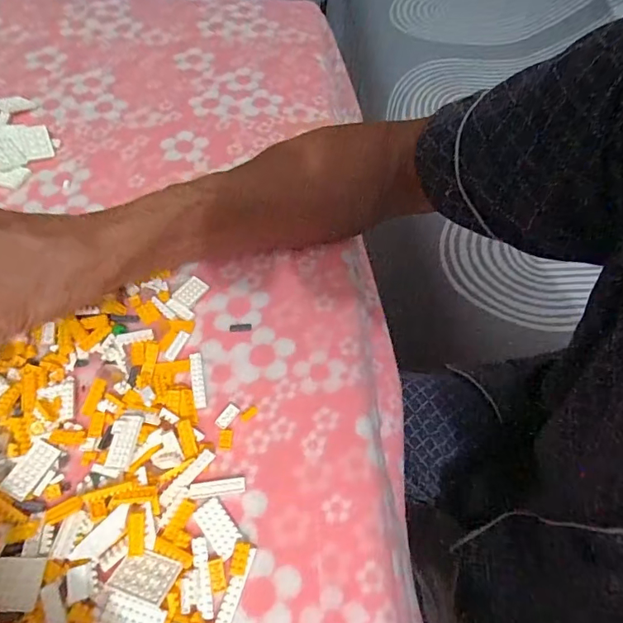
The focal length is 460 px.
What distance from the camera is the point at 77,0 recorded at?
0.551m

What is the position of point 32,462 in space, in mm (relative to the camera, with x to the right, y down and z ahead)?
(-165, 89, 273)

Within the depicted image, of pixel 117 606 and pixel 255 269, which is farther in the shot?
pixel 255 269

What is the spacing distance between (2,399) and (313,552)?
0.213m

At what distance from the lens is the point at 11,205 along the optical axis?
0.392 m

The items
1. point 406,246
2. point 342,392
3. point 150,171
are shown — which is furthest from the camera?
point 406,246

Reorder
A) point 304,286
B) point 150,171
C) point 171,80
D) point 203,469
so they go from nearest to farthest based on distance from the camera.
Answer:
point 203,469
point 304,286
point 150,171
point 171,80

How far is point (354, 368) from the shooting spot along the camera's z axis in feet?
1.067

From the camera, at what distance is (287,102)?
47.6 centimetres

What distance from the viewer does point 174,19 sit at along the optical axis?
0.545 m

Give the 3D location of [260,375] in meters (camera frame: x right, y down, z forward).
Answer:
(-0.035, 0.044, 0.318)

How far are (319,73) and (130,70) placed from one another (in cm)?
20.4

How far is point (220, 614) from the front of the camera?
0.795 feet

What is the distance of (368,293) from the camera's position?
1.697ft

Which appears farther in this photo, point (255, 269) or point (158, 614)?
point (255, 269)

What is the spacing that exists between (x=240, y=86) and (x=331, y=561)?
0.452 metres

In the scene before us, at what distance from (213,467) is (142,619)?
0.269ft

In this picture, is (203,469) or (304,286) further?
(304,286)

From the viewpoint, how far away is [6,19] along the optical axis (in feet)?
1.713

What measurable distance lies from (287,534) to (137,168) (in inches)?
13.07

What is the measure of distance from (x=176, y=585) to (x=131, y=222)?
196 mm

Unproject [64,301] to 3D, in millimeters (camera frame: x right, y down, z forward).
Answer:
(-126, -5, 235)

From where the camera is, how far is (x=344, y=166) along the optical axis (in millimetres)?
360
